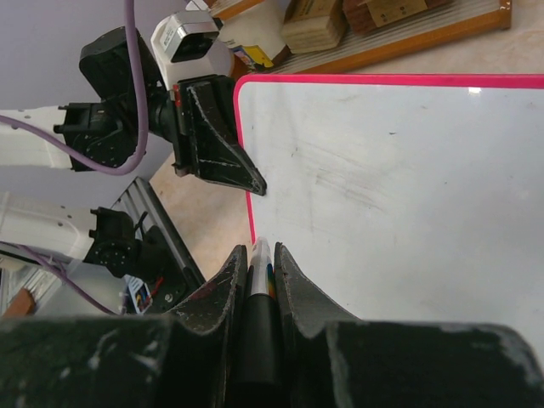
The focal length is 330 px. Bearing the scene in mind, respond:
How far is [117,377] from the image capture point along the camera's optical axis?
3.4 cm

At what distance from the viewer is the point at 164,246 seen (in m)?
0.62

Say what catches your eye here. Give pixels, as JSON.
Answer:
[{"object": "marker", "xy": [260, 263]}]

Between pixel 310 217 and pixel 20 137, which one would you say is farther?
pixel 20 137

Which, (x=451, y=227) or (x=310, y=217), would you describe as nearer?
(x=451, y=227)

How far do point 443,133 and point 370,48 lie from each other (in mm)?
378

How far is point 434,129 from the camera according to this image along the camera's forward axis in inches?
8.48

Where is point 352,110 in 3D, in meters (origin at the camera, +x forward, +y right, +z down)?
(0.245, 0.059, -0.071)

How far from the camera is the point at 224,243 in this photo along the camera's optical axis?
0.55m

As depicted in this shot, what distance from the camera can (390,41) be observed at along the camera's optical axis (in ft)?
1.67

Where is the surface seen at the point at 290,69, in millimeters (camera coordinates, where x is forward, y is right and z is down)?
(635, 35, -263)

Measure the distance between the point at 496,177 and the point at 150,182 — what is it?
2.361 ft

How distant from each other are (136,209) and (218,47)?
1.361ft

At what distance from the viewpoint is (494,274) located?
8.56 inches

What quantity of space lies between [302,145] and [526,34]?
0.35 m

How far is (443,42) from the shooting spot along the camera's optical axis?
0.47 metres

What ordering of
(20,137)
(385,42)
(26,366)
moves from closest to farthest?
(26,366) < (20,137) < (385,42)

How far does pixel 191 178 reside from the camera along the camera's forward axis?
69.0cm
